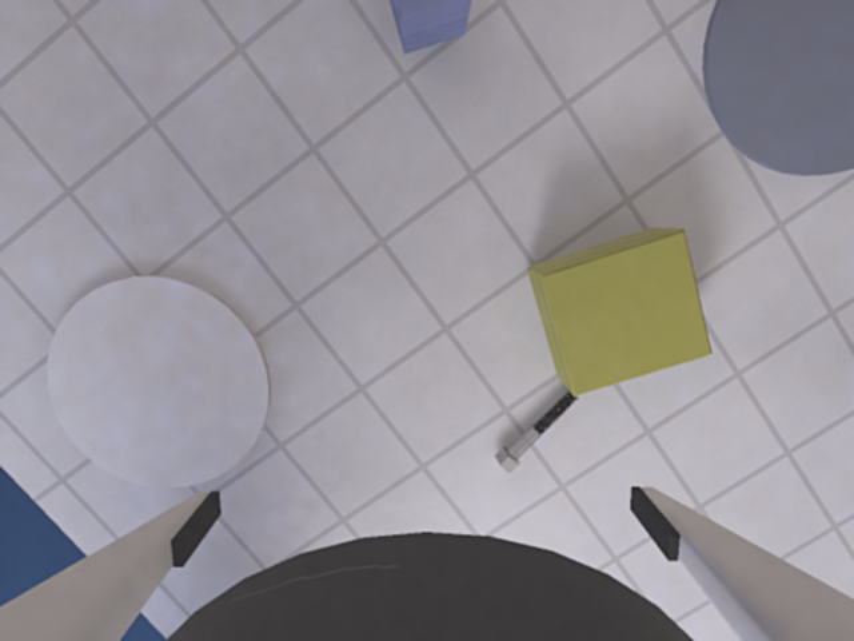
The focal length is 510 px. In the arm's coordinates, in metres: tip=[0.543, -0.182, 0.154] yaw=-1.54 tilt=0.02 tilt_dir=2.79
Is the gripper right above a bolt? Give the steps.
Bolt: pixel (533, 434)
Going straight down, the gripper lands at: (426, 380)
Offset right in the picture ~ 0.044 m
Offset up in the picture ~ -0.022 m
Picture right, in the arm's axes = (cos(yaw), sin(yaw)) = (cos(-1.54), sin(-1.54)) = (0.031, -1.000)
Picture up, in the arm's axes = (-sin(yaw), cos(yaw)) = (1.000, 0.031)
Move = offset right * picture right + offset up * picture up = 0.044 * (0.031, -1.000) + (-0.022) * (1.000, 0.031) = (-0.021, -0.045) m
Target = tip + move = (0.543, -0.182) + (-0.021, -0.045) = (0.522, -0.227) m
Distance to move = sqrt((-0.021)**2 + (-0.045)**2) = 0.050 m
Lined up (within 0.02 m)? 0.050 >= 0.02, so no
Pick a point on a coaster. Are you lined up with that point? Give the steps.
Coaster: pixel (159, 381)
Going straight down, the gripper lands at: (426, 380)
Offset right in the picture ~ -0.111 m
Offset up in the picture ~ 0.001 m
Picture right, in the arm's axes = (cos(yaw), sin(yaw)) = (cos(-1.54), sin(-1.54)) = (0.031, -1.000)
Picture up, in the arm's axes = (-sin(yaw), cos(yaw)) = (1.000, 0.031)
Move = offset right * picture right + offset up * picture up = -0.111 * (0.031, -1.000) + 0.001 * (1.000, 0.031) = (-0.002, 0.111) m
Target = tip + move = (0.543, -0.182) + (-0.002, 0.111) = (0.541, -0.071) m
Distance to move = sqrt((-0.002)**2 + 0.111**2) = 0.111 m
Lined up (within 0.02 m)? 0.111 >= 0.02, so no
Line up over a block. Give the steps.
Block: pixel (621, 309)
Going straight down, the gripper lands at: (426, 380)
Offset right in the picture ~ 0.070 m
Offset up in the picture ~ 0.034 m
Picture right, in the arm's axes = (cos(yaw), sin(yaw)) = (cos(-1.54), sin(-1.54)) = (0.031, -1.000)
Picture up, in the arm's axes = (-sin(yaw), cos(yaw)) = (1.000, 0.031)
Move = offset right * picture right + offset up * picture up = 0.070 * (0.031, -1.000) + 0.034 * (1.000, 0.031) = (0.036, -0.069) m
Target = tip + move = (0.543, -0.182) + (0.036, -0.069) = (0.579, -0.251) m
Distance to move = sqrt(0.036**2 + (-0.069)**2) = 0.078 m
Lined up to begin with (within 0.02 m)? 0.078 >= 0.02, so no
